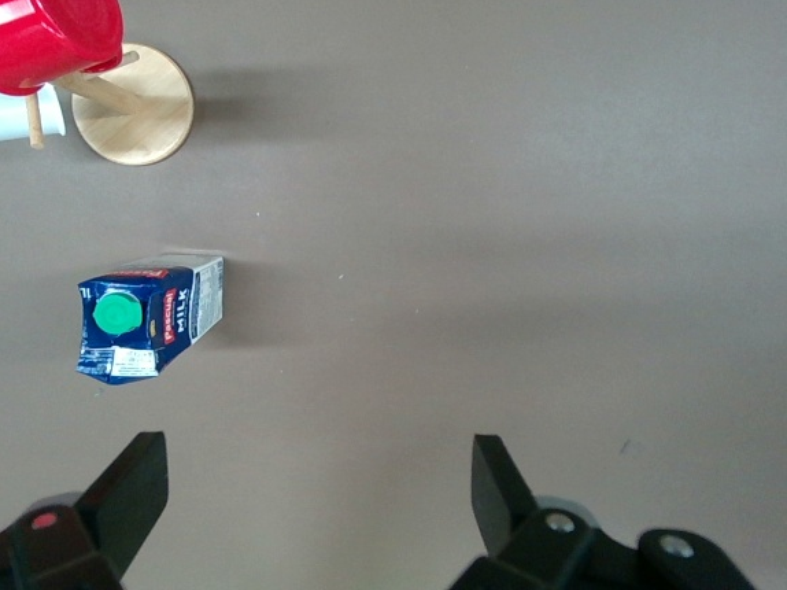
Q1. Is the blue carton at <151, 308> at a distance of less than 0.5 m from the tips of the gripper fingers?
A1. yes

